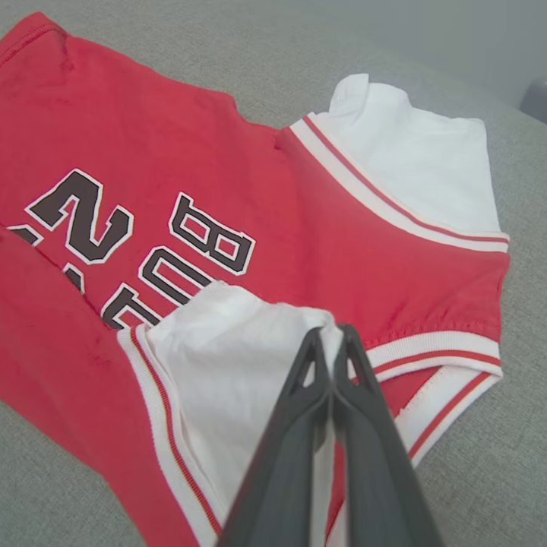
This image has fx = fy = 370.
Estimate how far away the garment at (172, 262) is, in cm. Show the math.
Actual size ≈ 27.5 cm
Edge pixels: (25, 416), (353, 76)
Size in the image = √((353 - 25)² + (416 - 76)²) = 472 px
Distance from the camera = focal length · actual size / size in the image = 370 · 27.5 / 472 = 21.6 cm
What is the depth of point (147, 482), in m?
0.169
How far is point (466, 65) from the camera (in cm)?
52.8
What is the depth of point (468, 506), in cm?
16.7
